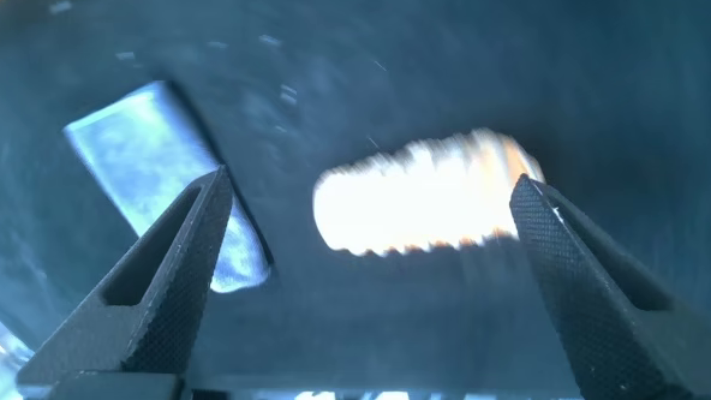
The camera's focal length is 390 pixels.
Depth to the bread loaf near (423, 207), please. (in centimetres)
Approx. 23.6 cm
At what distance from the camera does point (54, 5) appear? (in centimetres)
Approx. 26.4 cm
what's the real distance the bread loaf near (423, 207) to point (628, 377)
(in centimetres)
Approx. 16.4 cm
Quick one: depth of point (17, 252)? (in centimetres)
Approx. 46.2 cm
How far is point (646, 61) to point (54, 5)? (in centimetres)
Approx. 36.7 cm
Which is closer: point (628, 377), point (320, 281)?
Point (628, 377)
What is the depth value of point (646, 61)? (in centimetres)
Approx. 19.6 cm
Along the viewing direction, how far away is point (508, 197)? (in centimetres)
Approx. 22.1 cm
